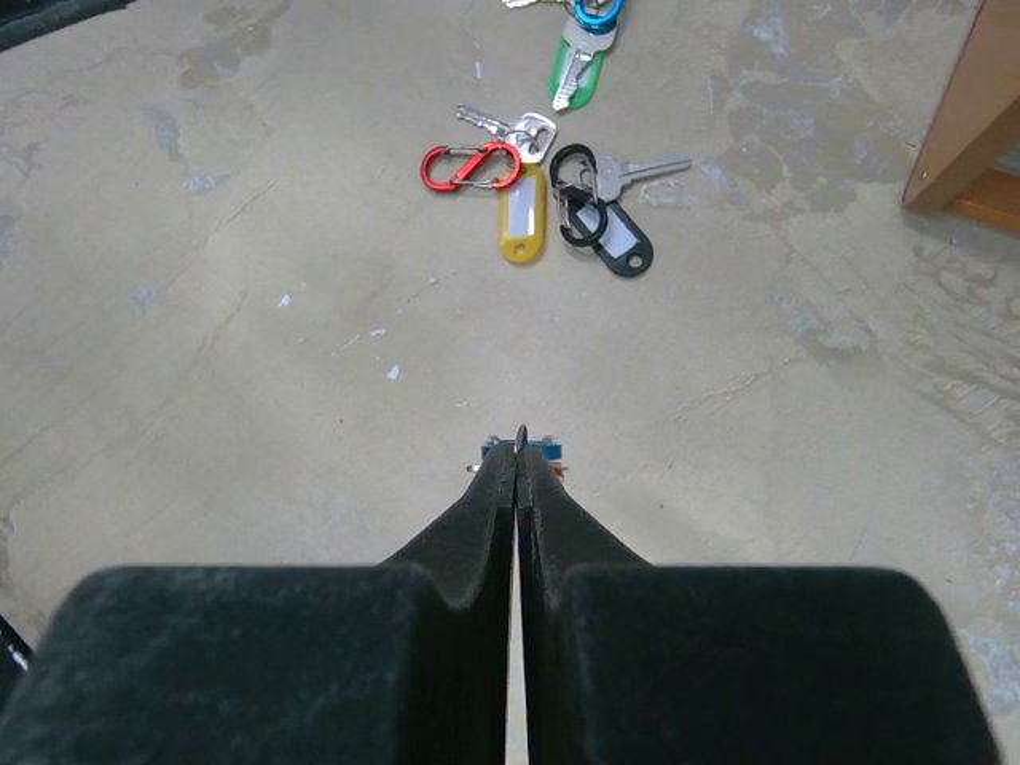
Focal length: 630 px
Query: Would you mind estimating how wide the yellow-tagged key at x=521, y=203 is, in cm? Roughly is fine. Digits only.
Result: 2
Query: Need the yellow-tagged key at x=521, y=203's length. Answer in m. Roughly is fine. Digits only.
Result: 0.05
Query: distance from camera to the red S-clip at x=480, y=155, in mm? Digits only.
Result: 299
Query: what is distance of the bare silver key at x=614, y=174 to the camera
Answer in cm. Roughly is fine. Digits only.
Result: 29
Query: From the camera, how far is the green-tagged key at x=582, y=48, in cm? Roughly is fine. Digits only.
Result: 30
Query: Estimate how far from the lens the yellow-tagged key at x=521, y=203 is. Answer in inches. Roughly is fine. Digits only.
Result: 12
